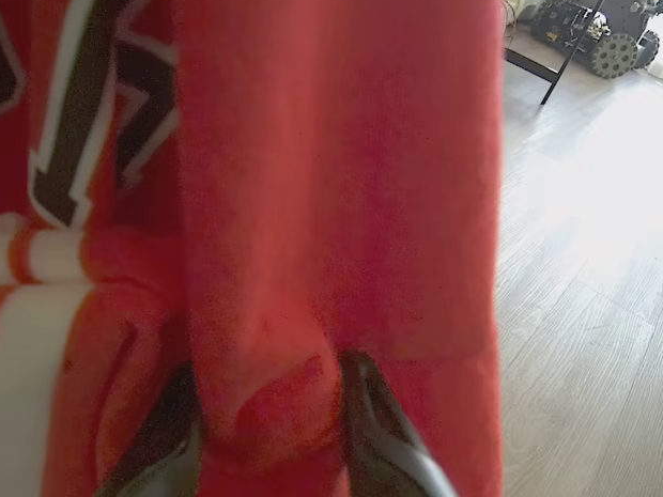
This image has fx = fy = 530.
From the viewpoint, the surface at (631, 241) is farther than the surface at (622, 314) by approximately 30.1 centimetres.
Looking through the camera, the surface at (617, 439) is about 87.0 centimetres away.
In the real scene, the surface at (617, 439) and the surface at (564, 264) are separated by 47.9 centimetres, point to point.
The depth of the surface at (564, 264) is 126.5 centimetres.
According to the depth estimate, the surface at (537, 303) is 110.8 centimetres from the camera.
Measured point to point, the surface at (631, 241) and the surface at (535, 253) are 37.5 centimetres apart.
